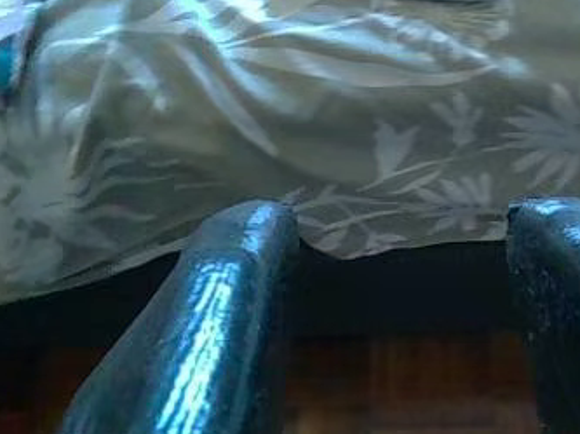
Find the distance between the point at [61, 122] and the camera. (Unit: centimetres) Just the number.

48.9

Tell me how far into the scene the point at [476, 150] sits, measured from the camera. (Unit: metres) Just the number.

0.464

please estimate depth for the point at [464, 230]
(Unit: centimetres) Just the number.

53.4

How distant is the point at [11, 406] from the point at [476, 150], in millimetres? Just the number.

680

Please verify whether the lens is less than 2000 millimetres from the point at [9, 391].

yep

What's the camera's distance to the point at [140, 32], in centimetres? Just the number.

47.0

